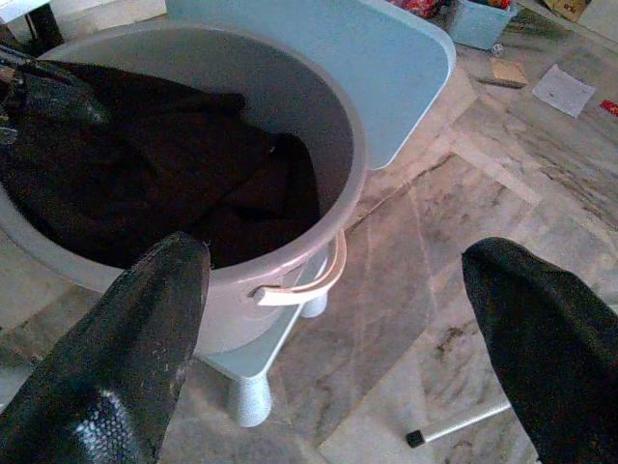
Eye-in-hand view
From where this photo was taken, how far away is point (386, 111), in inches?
17.6 inches.
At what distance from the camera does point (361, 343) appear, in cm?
84.8 centimeters.
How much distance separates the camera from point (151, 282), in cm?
7.4 centimeters.
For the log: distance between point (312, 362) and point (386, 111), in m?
0.553 meters.
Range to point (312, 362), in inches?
31.9 inches.
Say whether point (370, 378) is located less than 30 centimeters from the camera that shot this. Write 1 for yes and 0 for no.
0
